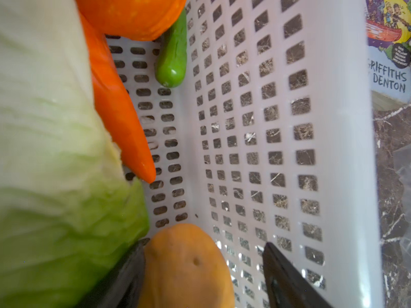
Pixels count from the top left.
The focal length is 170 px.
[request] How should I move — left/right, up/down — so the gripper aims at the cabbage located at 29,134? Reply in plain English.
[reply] Aiming the tool tip at the cabbage located at 29,134 without moving forward requires 5.1 centimeters to the left and 7.0 centimeters up.
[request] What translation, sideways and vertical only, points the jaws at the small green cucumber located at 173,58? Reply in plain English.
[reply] Lining the jaws up with the small green cucumber located at 173,58 requires a translation of 1.9 centimeters to the left and 8.9 centimeters up.
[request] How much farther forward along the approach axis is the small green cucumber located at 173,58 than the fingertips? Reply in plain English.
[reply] The along-axis distance from the fingertips to the small green cucumber located at 173,58 works out to 8.1 centimeters.
